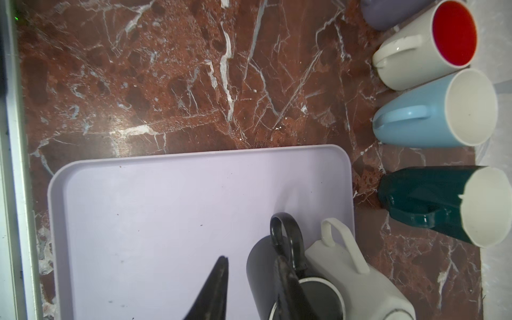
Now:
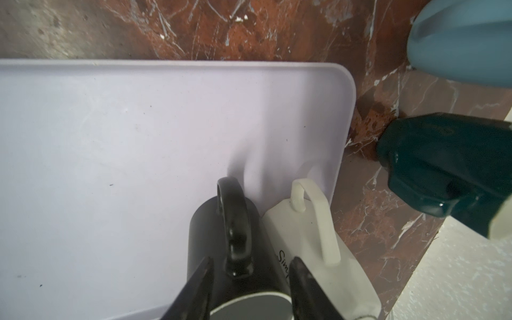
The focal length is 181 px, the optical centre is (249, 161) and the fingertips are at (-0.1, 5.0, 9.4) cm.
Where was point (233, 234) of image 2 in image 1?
[292, 242]
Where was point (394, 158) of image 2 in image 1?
[390, 200]
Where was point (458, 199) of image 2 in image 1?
[433, 212]
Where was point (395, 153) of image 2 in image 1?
[391, 196]
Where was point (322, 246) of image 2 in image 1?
[354, 263]
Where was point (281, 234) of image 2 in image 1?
[321, 264]
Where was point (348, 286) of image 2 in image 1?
[379, 287]
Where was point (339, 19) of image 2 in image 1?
[329, 123]
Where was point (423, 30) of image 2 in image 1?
[377, 123]
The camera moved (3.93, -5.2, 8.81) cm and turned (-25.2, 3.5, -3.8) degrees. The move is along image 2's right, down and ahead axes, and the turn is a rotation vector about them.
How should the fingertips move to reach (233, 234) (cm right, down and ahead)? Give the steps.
Same point in image 1: (292, 242)
Lens distortion: small
With the camera's turn undone = (292, 242) rotated by (25.2, -3.5, 3.8) degrees = (275, 159)
Disparity in y = 159 - 234 = -75 px
Pixels from centre = 159 - 161 = -2 px
Depth = (focal length * move down - pixels from centre * move ahead) / disparity = (181 * (-5.2) - (-2) * 8.81) / (-75) = (-941.2 - (-17.62)) / (-75) = -923.58 / (-75) = 12.3 cm
Right of the camera ≈ -1.1 cm
Down from the camera ≈ 4.7 cm
Offset = (right, down, depth) - fingertips = (-1.1, 4.7, 12.3) - (-0.1, 5.0, 9.4) = (-1.0, -0.3, 2.9) cm
Would the fingertips close on that exact spot? no
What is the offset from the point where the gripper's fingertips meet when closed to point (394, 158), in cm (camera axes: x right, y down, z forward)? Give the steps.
Same point in image 1: (390, 200)
Lens distortion: small, but non-square pixels can throw off triangulation
Depth by eye ≈ 19.1 cm
Right of the camera = (x - centre x) * depth / focal length = (394 - 249) * 19.1 / 181 = 15.3 cm
Down from the camera = (y - centre y) * depth / focal length = (158 - 161) * 19.1 / 181 = -0.3 cm
Offset = (right, down, depth) - fingertips = (15.3, -0.3, 19.1) - (-0.1, 5.0, 9.4) = (15.4, -5.3, 9.7) cm
Would the fingertips close on that exact spot? no
